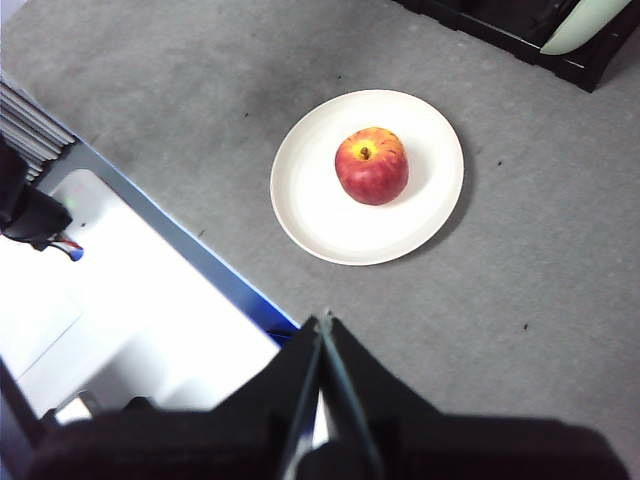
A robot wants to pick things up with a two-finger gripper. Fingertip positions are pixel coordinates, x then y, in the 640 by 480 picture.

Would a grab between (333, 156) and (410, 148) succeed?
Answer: Yes

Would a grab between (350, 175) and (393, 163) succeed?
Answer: No

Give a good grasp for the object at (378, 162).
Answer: [[328, 181], [416, 157]]

